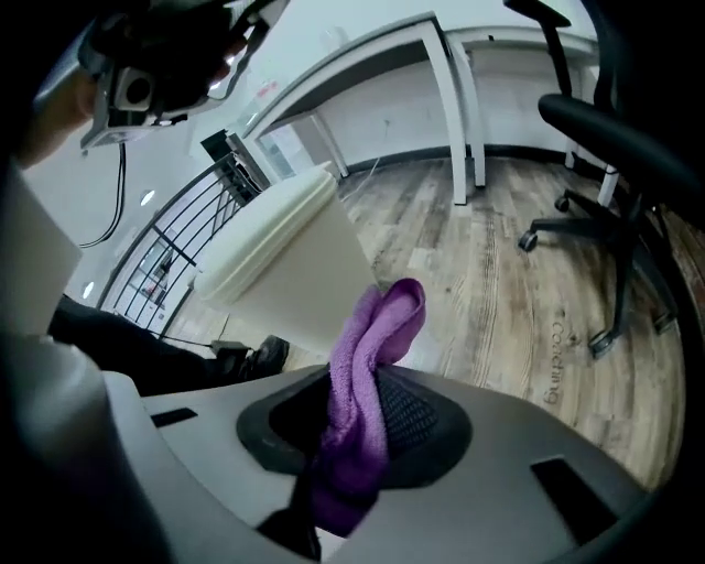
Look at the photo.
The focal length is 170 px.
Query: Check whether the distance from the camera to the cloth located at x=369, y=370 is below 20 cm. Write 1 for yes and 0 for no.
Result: 1
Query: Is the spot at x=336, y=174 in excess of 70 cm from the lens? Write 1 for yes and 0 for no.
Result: 1
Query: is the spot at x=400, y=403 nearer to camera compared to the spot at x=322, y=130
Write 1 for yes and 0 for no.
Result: 1
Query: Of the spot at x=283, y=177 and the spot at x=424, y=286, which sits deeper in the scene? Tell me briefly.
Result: That's the spot at x=283, y=177.
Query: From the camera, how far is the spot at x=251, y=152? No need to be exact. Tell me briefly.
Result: It's 198 cm away.
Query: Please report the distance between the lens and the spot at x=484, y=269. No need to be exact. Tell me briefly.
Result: It's roughly 44 cm from the lens.
